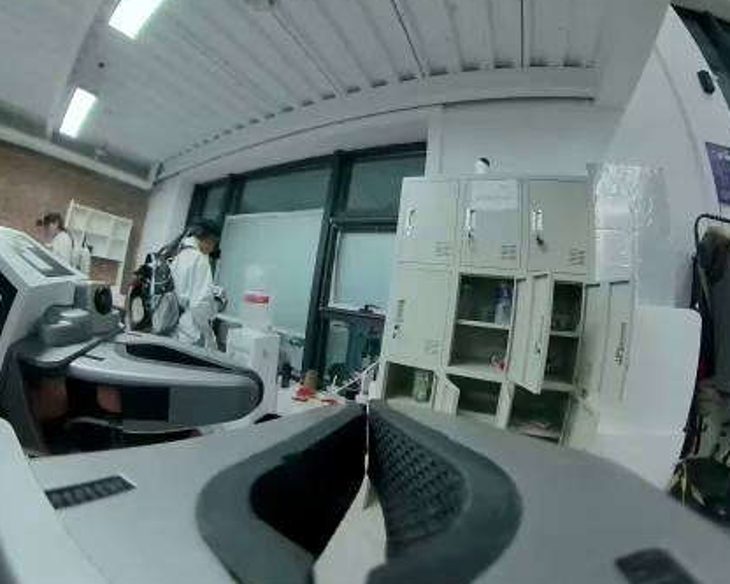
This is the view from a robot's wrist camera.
Q1. Need depth of point x=281, y=163 from the camera.
A1. 9.4 ft

Q2. Distance of point x=476, y=269 from the lens?
A2. 3.7 ft

Q3. What's the distance from my viewpoint to point x=134, y=404?
A3. 0.3 ft

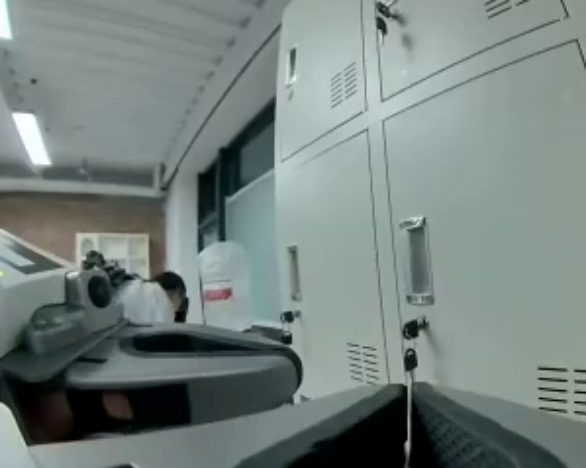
Q4. Need depth of point x=267, y=183 from the camera.
A4. 8.5 ft

Q5. Distance of point x=273, y=222 from the lens?
A5. 8.0 ft

Q6. What's the distance from my viewpoint to point x=285, y=253?
A6. 2.0 ft

